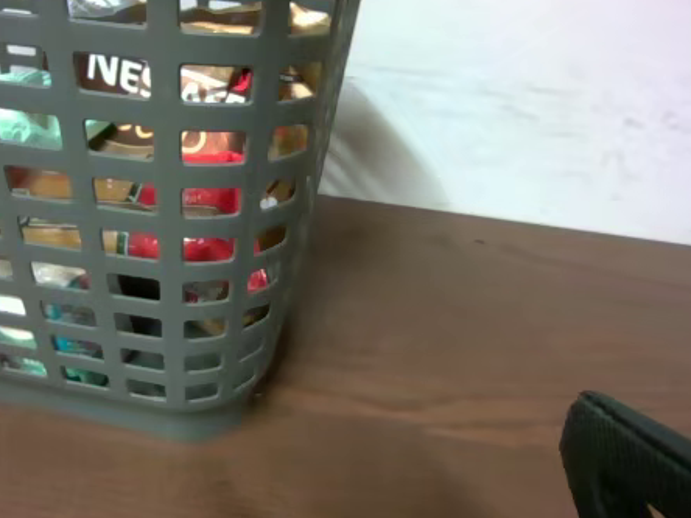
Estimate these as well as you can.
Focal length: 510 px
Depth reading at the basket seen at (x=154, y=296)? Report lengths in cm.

22.4 cm.

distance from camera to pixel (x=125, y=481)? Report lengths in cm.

The camera is 26.1 cm from pixel (x=125, y=481).

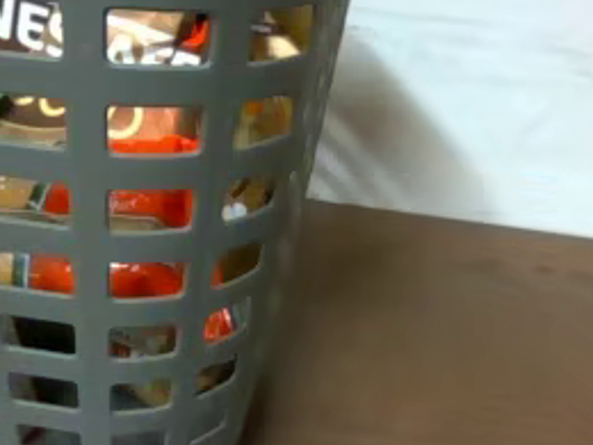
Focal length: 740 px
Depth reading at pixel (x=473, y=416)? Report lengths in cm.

39.4 cm.

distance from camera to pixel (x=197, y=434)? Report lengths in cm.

The camera is 25.5 cm from pixel (x=197, y=434).

